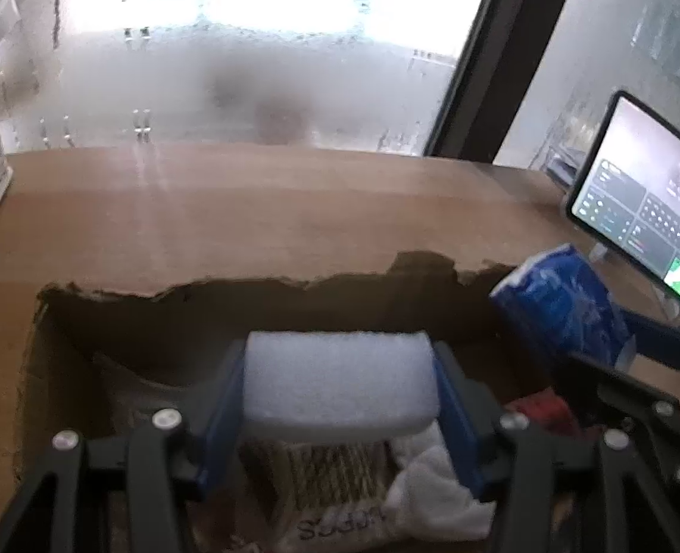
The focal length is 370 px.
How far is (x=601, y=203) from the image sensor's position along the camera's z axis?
31.6 centimetres

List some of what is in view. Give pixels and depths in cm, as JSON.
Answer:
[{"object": "lettered bag", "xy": [334, 482], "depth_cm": 12.5}, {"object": "white cloth", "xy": [436, 482], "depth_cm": 11.6}, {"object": "white foam block", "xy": [337, 381], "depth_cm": 9.6}, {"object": "wooden table", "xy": [251, 208], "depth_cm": 26.4}, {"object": "open cardboard box", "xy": [37, 387], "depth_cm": 9.1}]

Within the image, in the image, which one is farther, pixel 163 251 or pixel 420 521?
pixel 163 251

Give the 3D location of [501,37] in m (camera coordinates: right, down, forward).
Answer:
(0.175, -0.253, 0.304)

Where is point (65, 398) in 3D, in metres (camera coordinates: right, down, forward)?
(-0.111, 0.051, 0.112)

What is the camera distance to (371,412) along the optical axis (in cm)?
9.1

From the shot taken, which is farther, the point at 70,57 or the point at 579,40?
the point at 579,40

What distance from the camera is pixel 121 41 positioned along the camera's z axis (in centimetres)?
24.8

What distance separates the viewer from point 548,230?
34.2cm

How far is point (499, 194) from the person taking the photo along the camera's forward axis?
366 millimetres

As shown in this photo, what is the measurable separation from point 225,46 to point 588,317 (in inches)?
14.11

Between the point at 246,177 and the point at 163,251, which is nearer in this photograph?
the point at 163,251

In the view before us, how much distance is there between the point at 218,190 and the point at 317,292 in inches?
6.65

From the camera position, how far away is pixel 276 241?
24.8cm

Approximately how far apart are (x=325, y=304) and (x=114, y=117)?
13.09 inches

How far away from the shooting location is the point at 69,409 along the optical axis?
11.4 cm

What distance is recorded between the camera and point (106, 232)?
0.706 ft

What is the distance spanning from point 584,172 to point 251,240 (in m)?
0.341
